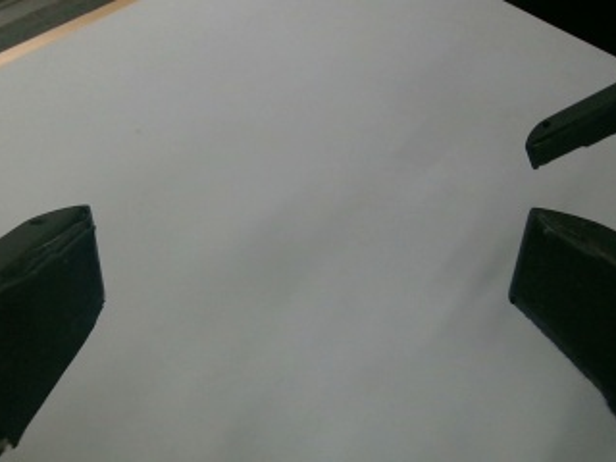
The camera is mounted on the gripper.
camera to the spot at pixel (459,139) distance pls
Use meters. Return JSON. -> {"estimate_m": 0.318}
Let me know the depth of the spot at pixel (380,374). Use meters. Return JSON. -> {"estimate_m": 0.226}
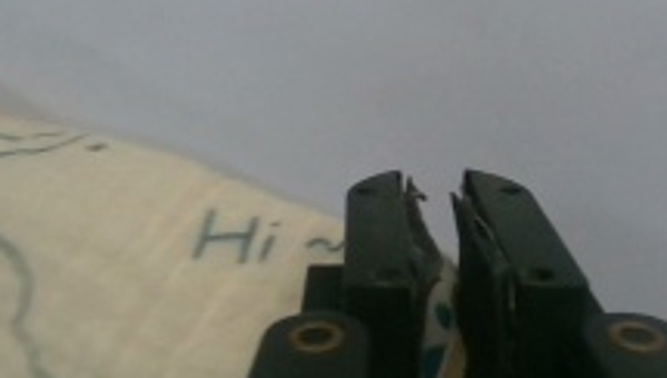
camera to the spot at pixel (184,147) distance pls
Use meters. Return JSON. -> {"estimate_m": 0.148}
Let me know the depth of the spot at pixel (451,134). Use meters. Return JSON. -> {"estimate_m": 0.140}
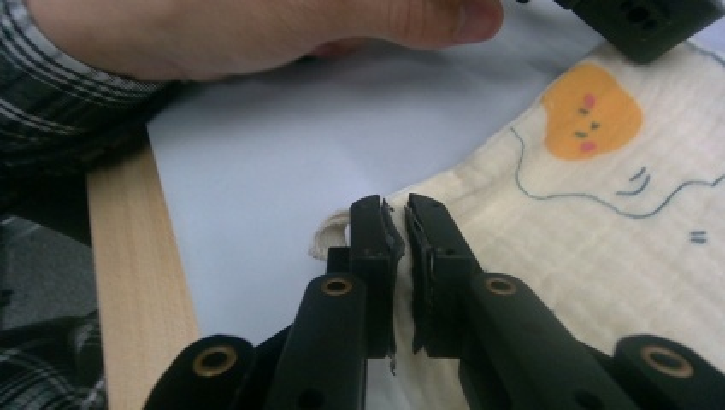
camera to the spot at pixel (365,243) distance pls
Use meters. Return JSON. -> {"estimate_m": 0.080}
Let me know the depth of the spot at pixel (489,87). Use meters. Return JSON. -> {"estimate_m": 0.144}
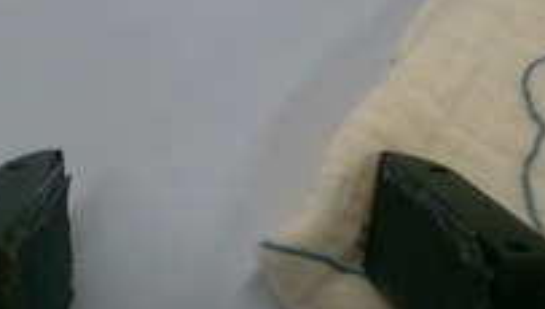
camera to the spot at pixel (522,278) distance pls
Use meters. Return JSON. -> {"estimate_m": 0.076}
Let me know the depth of the spot at pixel (318,259). Use meters. Return JSON. -> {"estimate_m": 0.102}
